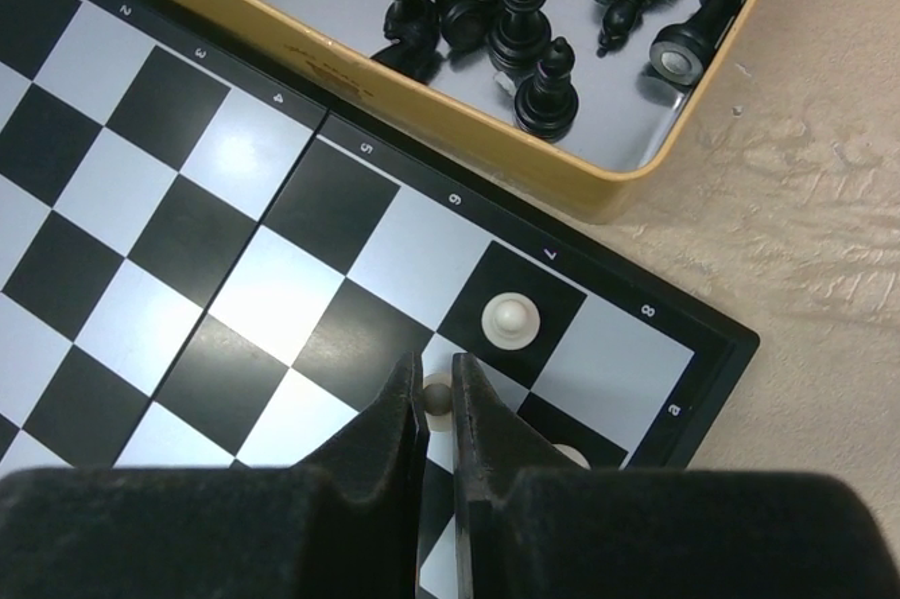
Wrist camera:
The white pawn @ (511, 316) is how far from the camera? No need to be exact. around 16 centimetres
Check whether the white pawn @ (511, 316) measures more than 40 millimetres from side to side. no
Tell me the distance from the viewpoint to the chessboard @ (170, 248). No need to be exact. around 18 centimetres
